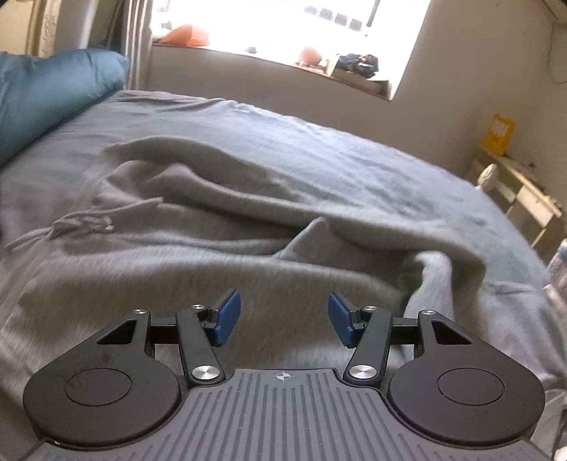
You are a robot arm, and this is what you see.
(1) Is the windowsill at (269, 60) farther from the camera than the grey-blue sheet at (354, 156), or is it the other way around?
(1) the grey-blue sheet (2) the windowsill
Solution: 2
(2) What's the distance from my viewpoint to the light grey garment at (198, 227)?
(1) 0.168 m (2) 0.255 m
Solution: 2
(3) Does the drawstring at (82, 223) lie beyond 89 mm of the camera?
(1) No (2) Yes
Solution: 2
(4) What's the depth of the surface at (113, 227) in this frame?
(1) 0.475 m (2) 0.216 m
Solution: 2
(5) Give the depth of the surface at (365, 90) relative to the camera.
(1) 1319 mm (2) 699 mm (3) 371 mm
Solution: 1
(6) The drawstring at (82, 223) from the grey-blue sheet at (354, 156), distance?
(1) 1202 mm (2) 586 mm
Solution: 2
